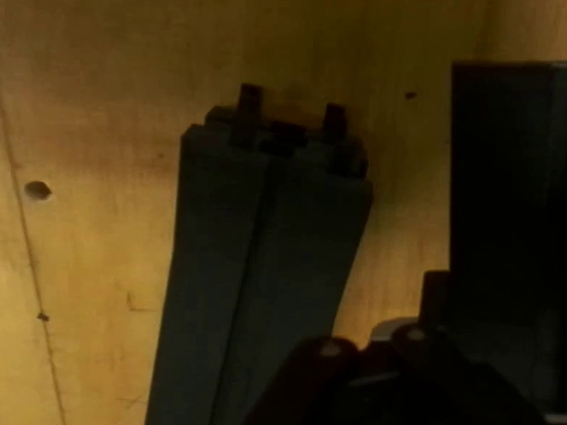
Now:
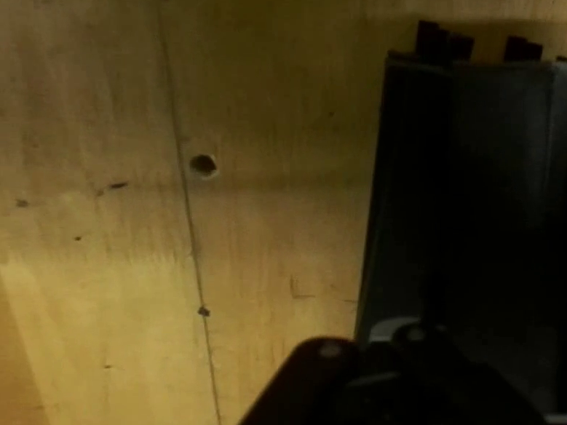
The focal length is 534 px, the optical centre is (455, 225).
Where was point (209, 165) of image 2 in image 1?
[45, 191]
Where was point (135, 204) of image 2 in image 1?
out of view
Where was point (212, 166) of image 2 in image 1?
[48, 191]
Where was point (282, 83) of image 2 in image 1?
[114, 125]
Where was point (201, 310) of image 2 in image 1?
[40, 315]
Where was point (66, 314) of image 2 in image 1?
out of view
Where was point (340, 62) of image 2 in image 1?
[169, 111]
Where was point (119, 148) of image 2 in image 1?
out of view
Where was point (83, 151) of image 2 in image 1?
out of view
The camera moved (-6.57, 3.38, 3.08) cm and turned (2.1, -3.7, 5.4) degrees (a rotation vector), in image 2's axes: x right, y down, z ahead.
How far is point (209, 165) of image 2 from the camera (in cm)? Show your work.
In image 1: (45, 191)
Lens distortion: small
With the camera's turn undone = (45, 191) rotated by (-2.1, 3.7, -5.4) degrees = (97, 247)
Disparity in x = 97 - 209 = -112 px
Pixels from centre = 97 - 455 = -358 px
Depth = (focal length × move right - pixels from centre × move ahead) / disparity = (534 × (-6.57) - (-358) × 3.08) / (-112) = (-3508.38 - (-1102.64)) / (-112) = -2405.74 / (-112) = 21.5 cm
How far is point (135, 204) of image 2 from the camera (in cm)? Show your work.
In image 1: out of view, so can't triangulate
Depth by eye ≈ 21.6 cm
